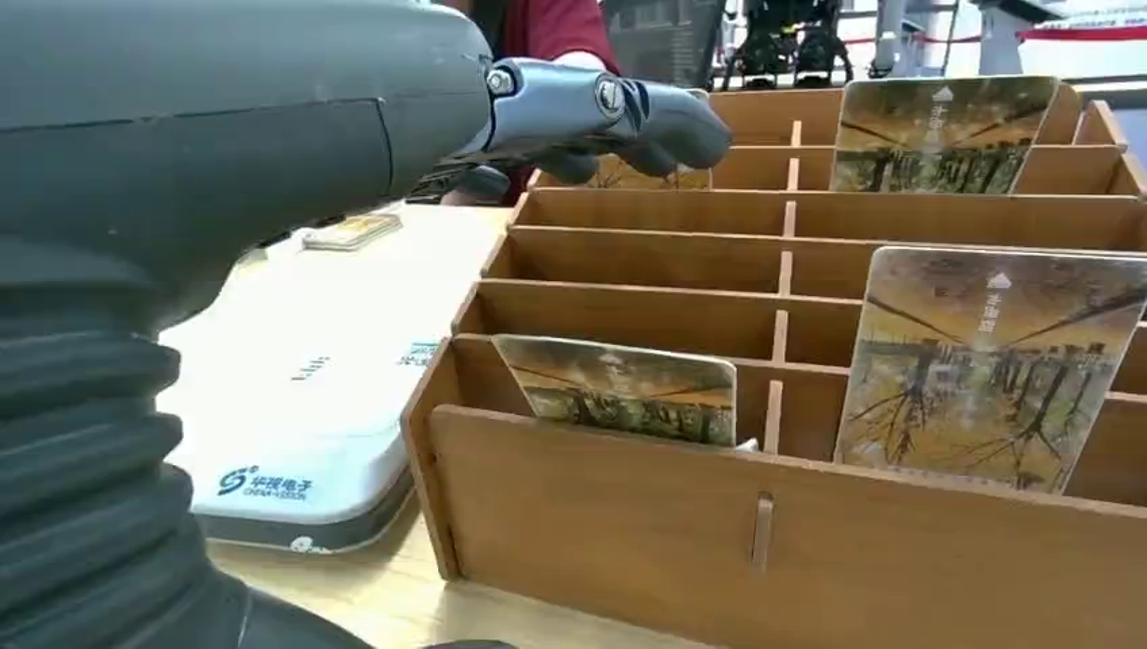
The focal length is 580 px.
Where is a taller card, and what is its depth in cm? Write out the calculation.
Position in the image: (933, 134)
Edges: (943, 193), (944, 79)
Span in pixels = sqrt((944 - 943)^2 + (193 - 79)^2) = 114 px
True span ≈ 3.5 cm
Distance = focal length * true span / span in pixels = 580 * 3.5 / 114 = 17.8 cm
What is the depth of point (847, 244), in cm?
16.8
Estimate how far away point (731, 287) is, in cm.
18.3
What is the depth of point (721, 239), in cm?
17.8
